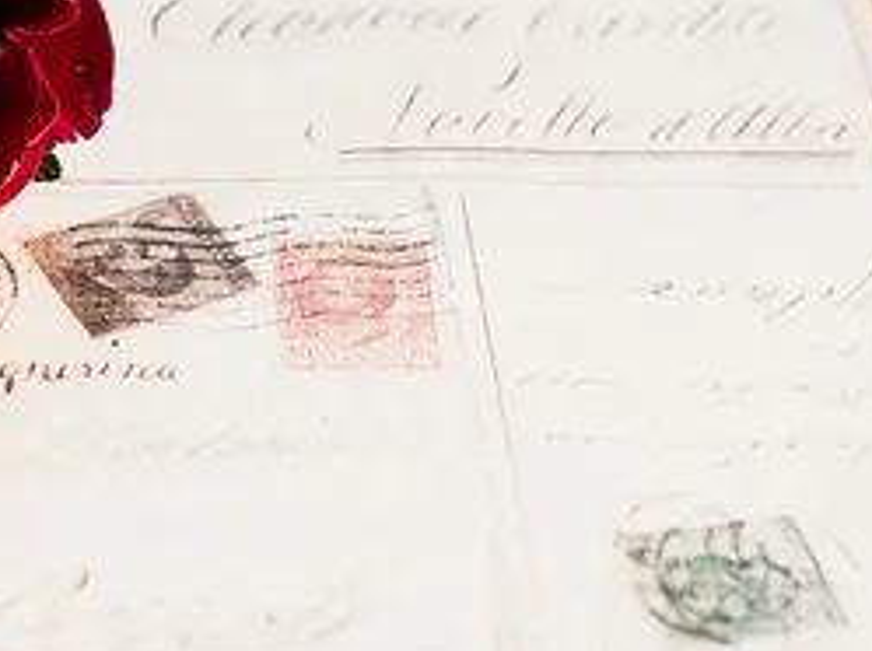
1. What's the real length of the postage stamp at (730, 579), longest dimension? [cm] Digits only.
2.7
